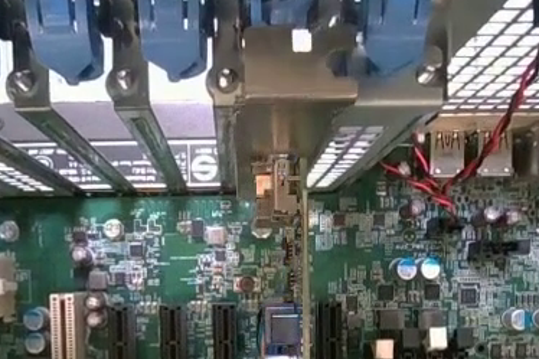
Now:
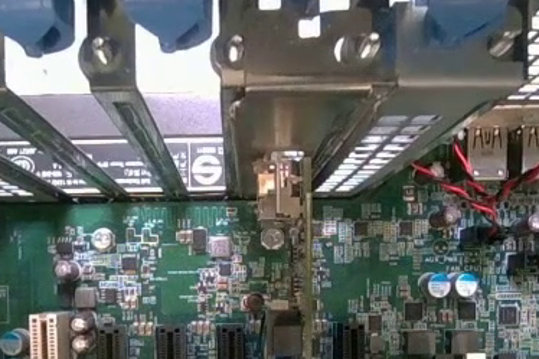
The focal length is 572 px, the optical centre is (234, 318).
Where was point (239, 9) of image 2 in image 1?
[230, 45]
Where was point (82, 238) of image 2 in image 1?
[95, 228]
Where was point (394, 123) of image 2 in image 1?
[352, 132]
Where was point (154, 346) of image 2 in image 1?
[158, 323]
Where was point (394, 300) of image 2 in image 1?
[368, 282]
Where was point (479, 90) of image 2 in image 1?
[413, 107]
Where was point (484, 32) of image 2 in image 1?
[412, 66]
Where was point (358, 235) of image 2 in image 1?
[336, 225]
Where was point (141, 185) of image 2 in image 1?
[147, 181]
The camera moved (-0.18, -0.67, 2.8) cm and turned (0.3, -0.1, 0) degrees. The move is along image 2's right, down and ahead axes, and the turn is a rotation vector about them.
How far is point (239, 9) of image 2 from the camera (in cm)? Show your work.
Same point in image 1: (230, 45)
Lens distortion: small
Corrected for the turn = (230, 45) rotated by (-0.3, 0.1, 0) degrees = (231, 49)
Parallax in y = 49 - 9 = 40 px
Pixels from centre = 49 - 318 = -269 px
Depth = (focal length · move down - pixels from centre · move ahead) / parallax = (572 · (-0.67) - (-269) · 2.8) / 40 = (-383.24 - (-753.2)) / 40 = 369.96 / 40 = 9.2 cm
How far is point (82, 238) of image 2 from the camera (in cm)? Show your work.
Same point in image 1: (95, 228)
Lens distortion: small
Corrected for the turn = (95, 228) rotated by (-0.3, 0.1, 0) degrees = (96, 231)
Parallax in x = 96 - 82 = 14 px
Pixels from centre = 96 - 234 = -138 px
Depth = (focal length · move right - pixels from centre · move ahead) / parallax = (572 · (-0.18) - (-138) · 2.8) / 14 = (-102.96 - (-386.4)) / 14 = 283.44 / 14 = 20.2 cm
